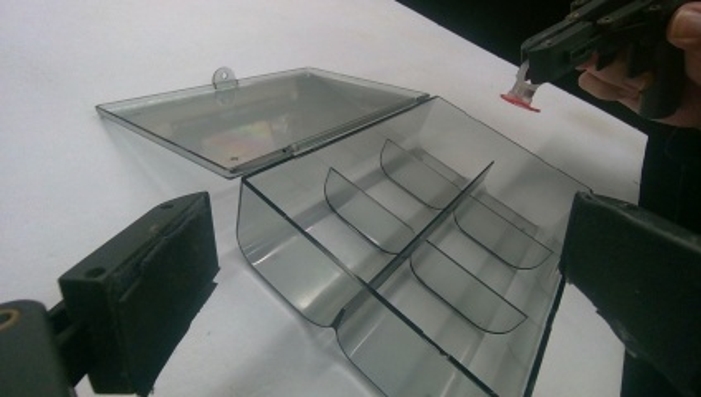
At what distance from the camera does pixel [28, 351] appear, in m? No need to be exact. 0.05
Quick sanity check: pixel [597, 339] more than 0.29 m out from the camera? no
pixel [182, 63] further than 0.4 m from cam no
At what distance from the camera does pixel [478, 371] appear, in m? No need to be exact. 0.16
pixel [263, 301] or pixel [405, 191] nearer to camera pixel [263, 301]
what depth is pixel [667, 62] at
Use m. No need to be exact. 0.23
